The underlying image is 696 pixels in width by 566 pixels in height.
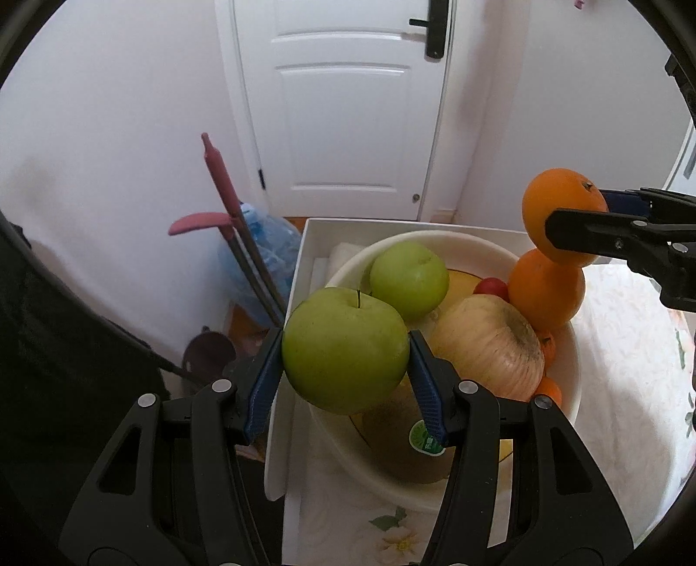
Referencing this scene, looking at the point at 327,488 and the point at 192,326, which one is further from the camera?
the point at 192,326

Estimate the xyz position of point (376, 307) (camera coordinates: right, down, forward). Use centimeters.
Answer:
(1.1, 1.5, 10.2)

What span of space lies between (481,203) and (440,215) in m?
0.326

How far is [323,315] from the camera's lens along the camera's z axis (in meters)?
0.093

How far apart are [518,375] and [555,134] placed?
0.709 m

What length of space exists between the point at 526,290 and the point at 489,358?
68 millimetres

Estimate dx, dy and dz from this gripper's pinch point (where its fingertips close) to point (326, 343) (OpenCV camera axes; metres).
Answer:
(-0.007, -0.010, -0.044)

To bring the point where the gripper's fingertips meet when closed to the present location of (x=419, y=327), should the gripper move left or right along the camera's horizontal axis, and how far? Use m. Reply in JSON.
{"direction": "right", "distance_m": 0.050}

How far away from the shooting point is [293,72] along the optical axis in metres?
0.764

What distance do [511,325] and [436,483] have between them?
100mm

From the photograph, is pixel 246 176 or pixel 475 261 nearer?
pixel 475 261

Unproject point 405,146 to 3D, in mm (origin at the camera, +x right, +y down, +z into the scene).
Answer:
(242, -501, 1007)

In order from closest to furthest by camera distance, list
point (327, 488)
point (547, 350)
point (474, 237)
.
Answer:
point (327, 488) → point (547, 350) → point (474, 237)

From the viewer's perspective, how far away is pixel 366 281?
18.5 cm

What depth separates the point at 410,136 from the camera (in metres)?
0.967

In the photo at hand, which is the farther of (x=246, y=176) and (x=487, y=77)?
(x=246, y=176)

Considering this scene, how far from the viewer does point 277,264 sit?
699mm

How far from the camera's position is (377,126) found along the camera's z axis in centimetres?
94.1

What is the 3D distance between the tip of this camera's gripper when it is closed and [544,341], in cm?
13.7

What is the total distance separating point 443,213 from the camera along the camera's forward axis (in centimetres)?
128.4

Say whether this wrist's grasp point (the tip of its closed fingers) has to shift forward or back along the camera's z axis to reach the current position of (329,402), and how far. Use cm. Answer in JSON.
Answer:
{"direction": "back", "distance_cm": 4.3}

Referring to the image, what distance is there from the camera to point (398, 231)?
20.8 cm

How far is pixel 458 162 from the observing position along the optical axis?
1.041 meters

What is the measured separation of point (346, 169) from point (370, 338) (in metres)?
1.121

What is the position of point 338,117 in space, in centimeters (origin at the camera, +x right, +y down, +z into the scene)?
(-3.2, -57.8, 91.6)

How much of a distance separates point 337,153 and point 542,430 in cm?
113.3

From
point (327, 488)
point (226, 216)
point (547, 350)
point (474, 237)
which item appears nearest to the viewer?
point (327, 488)
